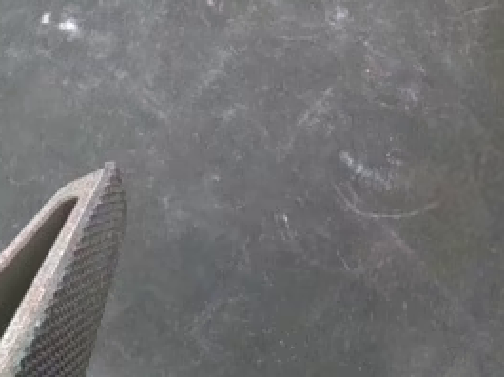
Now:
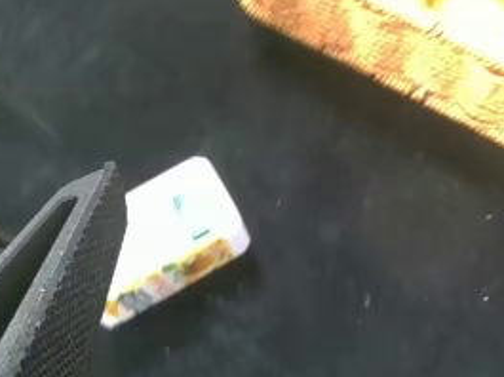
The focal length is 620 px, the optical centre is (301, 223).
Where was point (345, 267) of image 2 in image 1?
out of view
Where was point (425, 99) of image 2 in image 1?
out of view
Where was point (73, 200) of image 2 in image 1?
on the gripper
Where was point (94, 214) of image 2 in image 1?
on the gripper
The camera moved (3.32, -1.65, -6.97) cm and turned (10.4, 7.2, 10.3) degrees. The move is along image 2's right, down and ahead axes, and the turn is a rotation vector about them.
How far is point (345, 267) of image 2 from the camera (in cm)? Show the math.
Match in image 1: out of view, so can't triangulate
Depth ≈ 30.3 cm
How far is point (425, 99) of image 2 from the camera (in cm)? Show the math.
Match in image 1: out of view, so can't triangulate
Depth ≈ 32.3 cm
